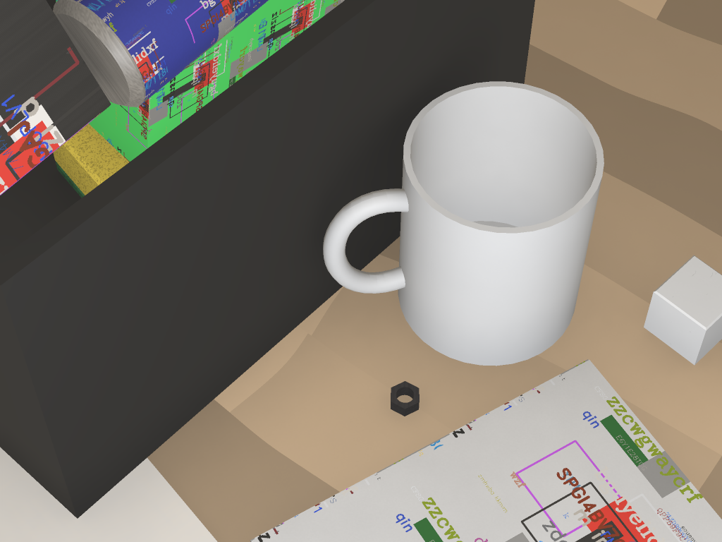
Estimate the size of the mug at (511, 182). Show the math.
Real size ≈ 12.9 cm
Endpoints: (411, 328), (568, 102)
Size in the image = √((568 - 411)² + (328 - 102)²) = 275 px
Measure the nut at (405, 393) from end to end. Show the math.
Real size ≈ 1.6 cm
Endpoints: (405, 381), (405, 416)
Size in the image = 416 - 381 = 35 px
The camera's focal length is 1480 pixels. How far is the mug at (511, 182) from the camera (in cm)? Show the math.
Depth = focal length · real size / size in the image = 1480 · 12.9 / 275 = 69.4 cm
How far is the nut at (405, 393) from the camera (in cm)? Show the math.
Depth = focal length · real size / size in the image = 1480 · 1.6 / 35 = 67.7 cm
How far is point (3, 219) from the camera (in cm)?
72.6
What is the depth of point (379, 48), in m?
0.603
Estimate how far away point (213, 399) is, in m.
0.668
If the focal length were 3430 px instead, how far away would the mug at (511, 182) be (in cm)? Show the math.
Depth = focal length · real size / size in the image = 3430 · 12.9 / 275 = 160.9 cm
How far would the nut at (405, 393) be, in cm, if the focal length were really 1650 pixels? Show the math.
Depth = focal length · real size / size in the image = 1650 · 1.6 / 35 = 75.4 cm
